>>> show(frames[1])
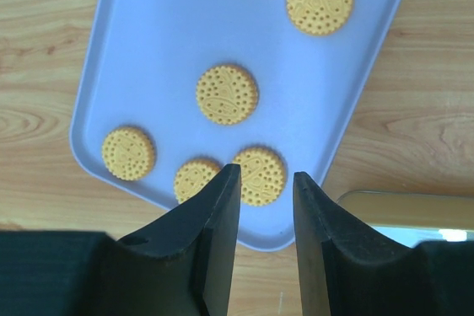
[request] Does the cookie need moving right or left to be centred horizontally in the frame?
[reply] left
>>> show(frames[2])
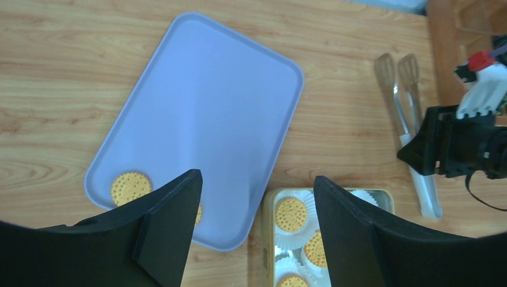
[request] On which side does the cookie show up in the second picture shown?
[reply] left
